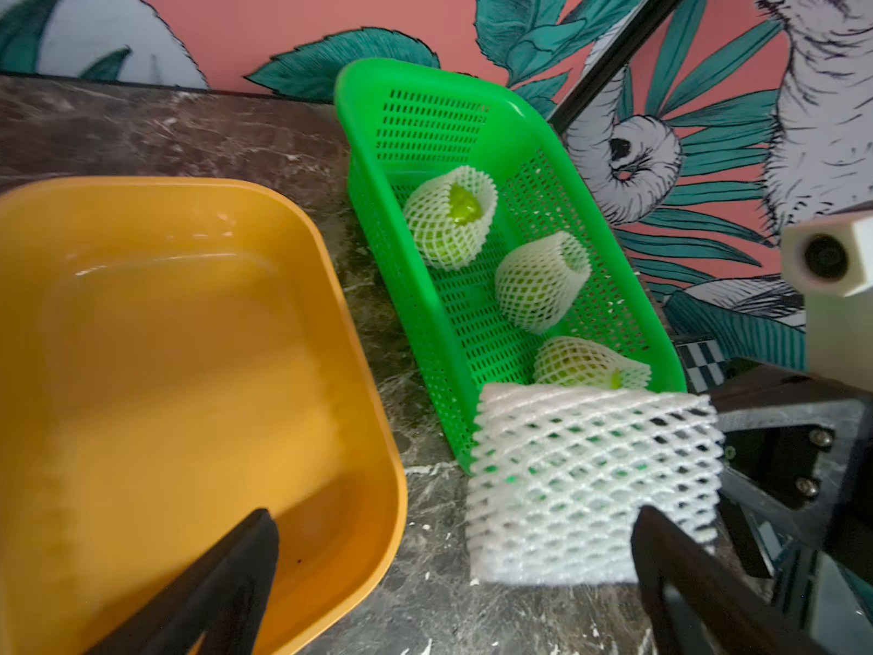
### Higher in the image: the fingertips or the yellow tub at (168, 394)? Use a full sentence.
The yellow tub at (168, 394) is higher in the image.

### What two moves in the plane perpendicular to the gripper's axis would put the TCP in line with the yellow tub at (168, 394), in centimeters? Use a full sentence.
The sideways and vertical offset from the gripper's axis to the yellow tub at (168, 394) is 17 cm left and 5 cm down.

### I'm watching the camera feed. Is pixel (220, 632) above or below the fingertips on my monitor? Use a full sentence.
Pixel (220, 632) appears below the fingertips in the photo.

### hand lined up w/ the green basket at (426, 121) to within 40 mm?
no

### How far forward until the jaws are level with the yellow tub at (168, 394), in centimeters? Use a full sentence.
To be level with the yellow tub at (168, 394), the gripper must still advance 12 cm.

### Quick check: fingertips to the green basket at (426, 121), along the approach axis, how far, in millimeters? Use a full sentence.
Looking down the gripper's axis, the fingertips are behind the green basket at (426, 121) by 358 mm.

